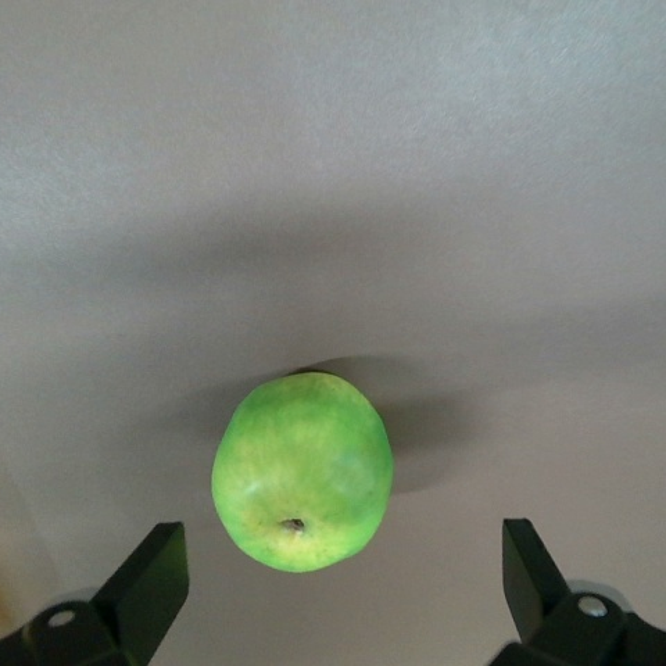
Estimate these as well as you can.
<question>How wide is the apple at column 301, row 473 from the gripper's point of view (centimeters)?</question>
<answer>I'd say 7.3 centimeters.</answer>
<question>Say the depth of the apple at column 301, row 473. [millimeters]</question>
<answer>Maybe 203 millimeters.</answer>
